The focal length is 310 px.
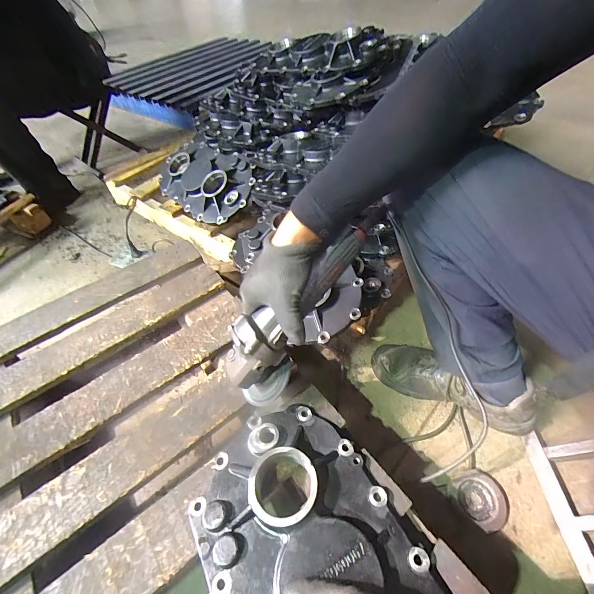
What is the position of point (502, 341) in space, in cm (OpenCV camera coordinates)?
(31.5, 6.8, 48.1)

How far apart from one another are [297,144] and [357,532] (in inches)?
30.77

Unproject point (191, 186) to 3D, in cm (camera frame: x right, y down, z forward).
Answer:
(-31.5, -33.1, 93.5)

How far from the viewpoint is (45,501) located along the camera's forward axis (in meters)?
0.438

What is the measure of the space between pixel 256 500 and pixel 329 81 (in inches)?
33.93

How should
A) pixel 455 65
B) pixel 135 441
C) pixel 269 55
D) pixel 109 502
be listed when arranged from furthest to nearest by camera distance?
pixel 269 55, pixel 135 441, pixel 109 502, pixel 455 65

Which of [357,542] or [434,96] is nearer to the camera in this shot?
[434,96]

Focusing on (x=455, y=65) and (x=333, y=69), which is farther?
(x=333, y=69)

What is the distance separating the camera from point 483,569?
0.459 m

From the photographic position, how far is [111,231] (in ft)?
3.565

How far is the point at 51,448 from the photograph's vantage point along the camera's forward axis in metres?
0.485

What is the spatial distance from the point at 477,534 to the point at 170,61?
7.368ft

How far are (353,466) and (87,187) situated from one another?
1453mm

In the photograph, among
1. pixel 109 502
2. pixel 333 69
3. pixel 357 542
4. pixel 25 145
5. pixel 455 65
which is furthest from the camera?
pixel 25 145

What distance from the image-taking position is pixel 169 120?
1.743 m

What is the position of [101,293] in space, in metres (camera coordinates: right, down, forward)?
(-0.431, -0.008, 0.691)

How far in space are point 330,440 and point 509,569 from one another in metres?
0.324

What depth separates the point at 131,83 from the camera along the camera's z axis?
5.370 ft

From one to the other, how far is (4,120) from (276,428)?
119.4 cm

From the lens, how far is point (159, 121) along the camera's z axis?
70.01 inches

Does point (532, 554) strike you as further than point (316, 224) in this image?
Yes

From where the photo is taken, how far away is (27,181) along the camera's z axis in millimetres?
1120

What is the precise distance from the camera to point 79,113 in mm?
1285
